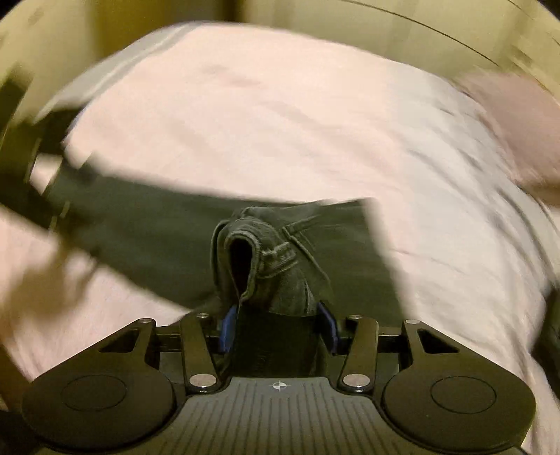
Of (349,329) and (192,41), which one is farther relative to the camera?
(192,41)

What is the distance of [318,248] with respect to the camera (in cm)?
23.8

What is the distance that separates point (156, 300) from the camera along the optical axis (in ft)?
0.74

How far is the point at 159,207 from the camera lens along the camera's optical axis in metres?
0.28

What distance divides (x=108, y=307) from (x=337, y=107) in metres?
0.49

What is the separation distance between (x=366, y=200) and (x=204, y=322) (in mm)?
281

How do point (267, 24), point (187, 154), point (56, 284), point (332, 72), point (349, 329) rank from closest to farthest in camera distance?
point (349, 329), point (56, 284), point (187, 154), point (332, 72), point (267, 24)

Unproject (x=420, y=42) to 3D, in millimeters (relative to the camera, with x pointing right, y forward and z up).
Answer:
(959, 1116, 1271)

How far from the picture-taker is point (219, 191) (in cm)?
30.4

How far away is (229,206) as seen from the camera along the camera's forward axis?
289mm

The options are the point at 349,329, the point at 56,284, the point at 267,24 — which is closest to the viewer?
the point at 349,329

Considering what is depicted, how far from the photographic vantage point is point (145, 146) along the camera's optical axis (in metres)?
0.35

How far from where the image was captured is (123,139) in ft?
1.16

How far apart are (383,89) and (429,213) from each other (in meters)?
0.40

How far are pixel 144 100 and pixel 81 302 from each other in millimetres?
411

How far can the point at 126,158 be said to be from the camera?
0.33 meters

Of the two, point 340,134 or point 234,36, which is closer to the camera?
point 340,134

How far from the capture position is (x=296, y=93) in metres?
0.46

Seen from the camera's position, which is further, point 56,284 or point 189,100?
point 189,100

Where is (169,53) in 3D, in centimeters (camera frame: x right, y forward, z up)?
(-30.4, 57.7, 54.4)

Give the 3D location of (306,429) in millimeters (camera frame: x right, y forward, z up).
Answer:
(7, 41, -38)

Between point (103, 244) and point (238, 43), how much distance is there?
0.69 m

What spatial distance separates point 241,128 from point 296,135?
0.09 meters
